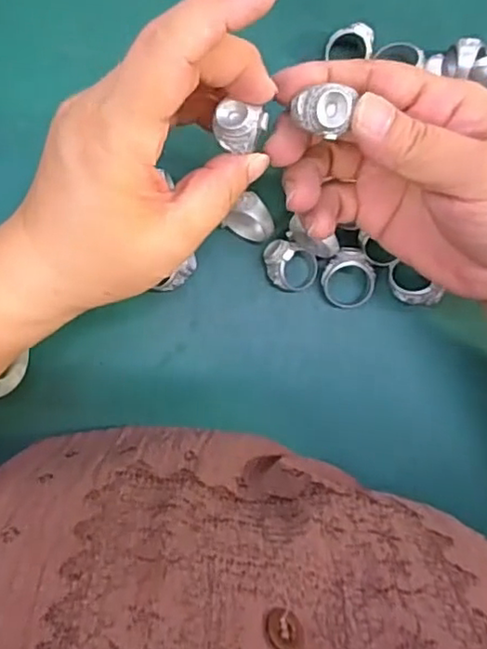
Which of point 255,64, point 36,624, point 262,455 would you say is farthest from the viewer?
point 262,455

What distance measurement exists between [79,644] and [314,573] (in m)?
0.083

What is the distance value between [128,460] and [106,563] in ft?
0.185

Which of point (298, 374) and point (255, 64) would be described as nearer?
point (255, 64)

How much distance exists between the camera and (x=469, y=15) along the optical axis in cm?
33.8

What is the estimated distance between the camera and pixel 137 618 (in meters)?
0.189

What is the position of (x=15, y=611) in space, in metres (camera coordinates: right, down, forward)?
(-0.068, 0.084, 0.183)

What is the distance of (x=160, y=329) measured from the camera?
31.2cm

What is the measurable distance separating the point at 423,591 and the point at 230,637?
69 mm

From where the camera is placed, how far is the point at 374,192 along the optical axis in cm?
28.0

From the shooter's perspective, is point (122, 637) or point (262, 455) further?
point (262, 455)

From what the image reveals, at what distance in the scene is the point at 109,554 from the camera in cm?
20.5

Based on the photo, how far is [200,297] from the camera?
315mm

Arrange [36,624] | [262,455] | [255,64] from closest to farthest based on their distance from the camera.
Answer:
[36,624] → [255,64] → [262,455]

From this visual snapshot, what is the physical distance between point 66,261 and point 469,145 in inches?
5.95

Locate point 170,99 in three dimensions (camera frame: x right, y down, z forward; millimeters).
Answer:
(-23, -70, 182)

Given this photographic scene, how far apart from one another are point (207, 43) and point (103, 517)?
16.3cm

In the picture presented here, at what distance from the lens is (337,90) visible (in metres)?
0.225

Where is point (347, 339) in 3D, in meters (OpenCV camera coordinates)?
(0.051, 0.006, 0.325)

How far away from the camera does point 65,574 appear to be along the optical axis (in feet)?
0.643

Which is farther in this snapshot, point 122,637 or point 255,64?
point 255,64

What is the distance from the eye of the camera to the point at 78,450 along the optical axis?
26.8 centimetres
